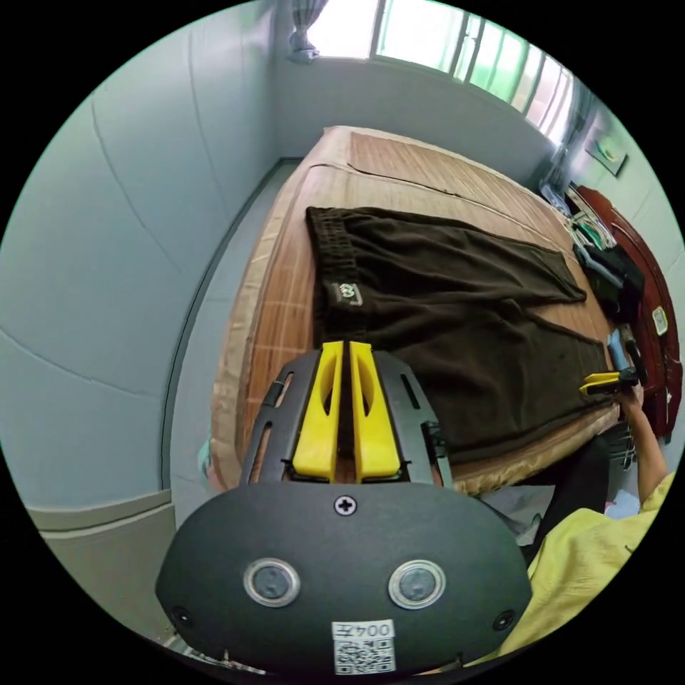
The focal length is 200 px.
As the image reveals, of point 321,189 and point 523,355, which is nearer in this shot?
point 523,355

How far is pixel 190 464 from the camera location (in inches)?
24.41

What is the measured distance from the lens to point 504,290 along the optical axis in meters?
0.32

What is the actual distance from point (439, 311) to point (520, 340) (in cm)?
18.4

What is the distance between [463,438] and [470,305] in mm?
214

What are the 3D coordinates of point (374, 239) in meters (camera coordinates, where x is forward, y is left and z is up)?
(0.322, -0.052, 0.193)

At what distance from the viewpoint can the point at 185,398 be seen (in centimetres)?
71.0

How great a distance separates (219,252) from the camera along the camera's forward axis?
3.017ft

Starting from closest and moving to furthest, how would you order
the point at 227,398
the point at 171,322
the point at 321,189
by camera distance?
the point at 227,398
the point at 321,189
the point at 171,322

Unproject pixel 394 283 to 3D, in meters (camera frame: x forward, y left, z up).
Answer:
(0.307, -0.079, 0.105)

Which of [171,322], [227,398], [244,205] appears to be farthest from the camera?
[244,205]

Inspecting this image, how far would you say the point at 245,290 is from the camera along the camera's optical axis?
267 mm

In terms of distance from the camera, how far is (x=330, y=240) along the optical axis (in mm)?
287

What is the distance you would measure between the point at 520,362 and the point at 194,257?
1.22 meters

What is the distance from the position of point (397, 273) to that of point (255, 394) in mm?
274

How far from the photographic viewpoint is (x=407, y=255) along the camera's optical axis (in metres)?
0.34

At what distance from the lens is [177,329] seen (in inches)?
28.17

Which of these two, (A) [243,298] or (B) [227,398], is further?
(A) [243,298]

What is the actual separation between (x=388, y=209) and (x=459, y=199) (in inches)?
13.93

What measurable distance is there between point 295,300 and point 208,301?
2.876 feet

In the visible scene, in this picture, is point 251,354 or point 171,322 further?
point 171,322

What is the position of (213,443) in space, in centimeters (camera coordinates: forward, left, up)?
(20.8, 16.8, -12.1)

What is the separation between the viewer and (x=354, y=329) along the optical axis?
9.79 inches
